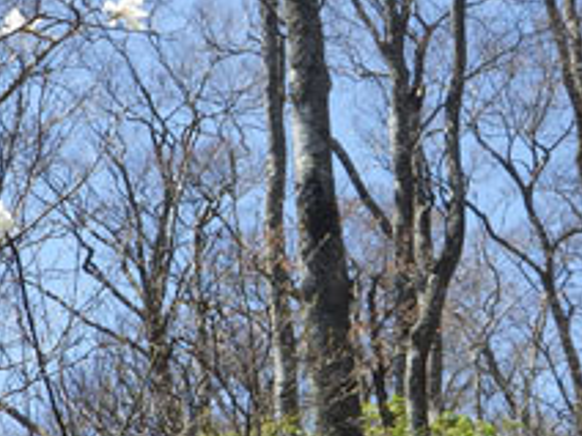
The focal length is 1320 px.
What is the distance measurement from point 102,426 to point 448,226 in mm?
11288

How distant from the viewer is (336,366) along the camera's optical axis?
835 cm

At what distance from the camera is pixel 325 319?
28.2 feet

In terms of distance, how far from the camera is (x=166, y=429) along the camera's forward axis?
686 centimetres

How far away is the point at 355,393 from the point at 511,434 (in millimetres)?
8058

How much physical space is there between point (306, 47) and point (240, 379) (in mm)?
2539

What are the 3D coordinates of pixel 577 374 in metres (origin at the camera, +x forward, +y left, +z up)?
(21.93, -4.75, -2.59)

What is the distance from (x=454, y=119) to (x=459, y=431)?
25.4ft

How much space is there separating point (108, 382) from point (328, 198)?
81.8 inches

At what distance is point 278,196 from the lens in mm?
19934

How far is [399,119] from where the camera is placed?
1760 cm

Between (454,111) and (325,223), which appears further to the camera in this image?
(454,111)

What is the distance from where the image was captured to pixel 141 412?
6.88m

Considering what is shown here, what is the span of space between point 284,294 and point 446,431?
3558mm

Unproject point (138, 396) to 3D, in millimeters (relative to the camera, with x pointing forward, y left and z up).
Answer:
(6576, 760, -889)

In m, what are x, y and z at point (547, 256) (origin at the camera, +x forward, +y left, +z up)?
(23.29, -4.52, -0.68)

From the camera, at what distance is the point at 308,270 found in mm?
8588

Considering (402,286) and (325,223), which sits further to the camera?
(402,286)

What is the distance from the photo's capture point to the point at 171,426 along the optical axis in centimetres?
703

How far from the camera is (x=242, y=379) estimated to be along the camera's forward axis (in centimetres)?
754
